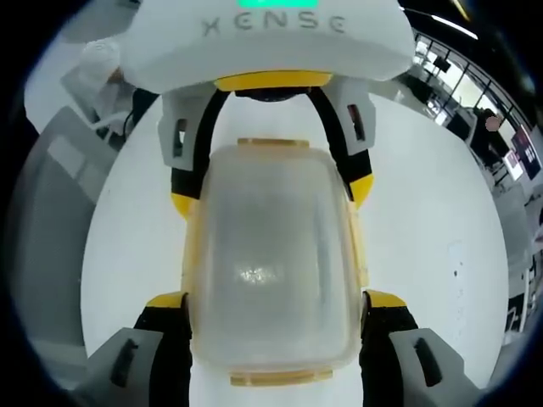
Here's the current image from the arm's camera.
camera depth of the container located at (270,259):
0.159 m.
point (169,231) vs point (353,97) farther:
Point (169,231).
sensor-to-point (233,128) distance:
0.255 m.
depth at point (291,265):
0.157 m.
